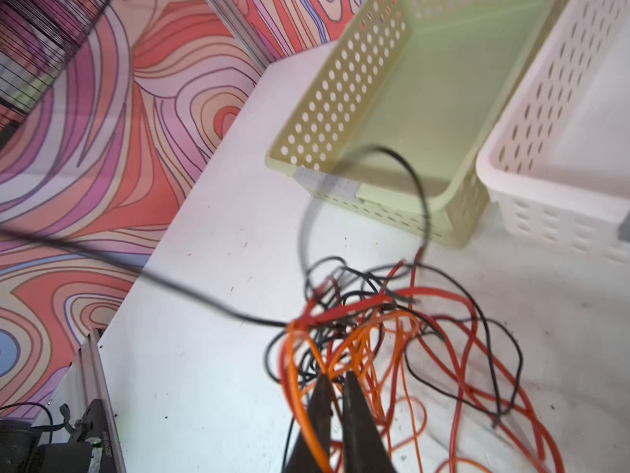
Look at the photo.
(1) In the end effector's frame, what displacement reaches the white perforated plastic basket at (613, 120) in m?
Solution: 0.206 m to the right, 0.071 m up, 0.142 m forward
(2) In the end effector's frame, what displacement reaches the pale green perforated plastic basket at (411, 87) in m?
Solution: 0.103 m to the right, 0.093 m up, 0.307 m forward
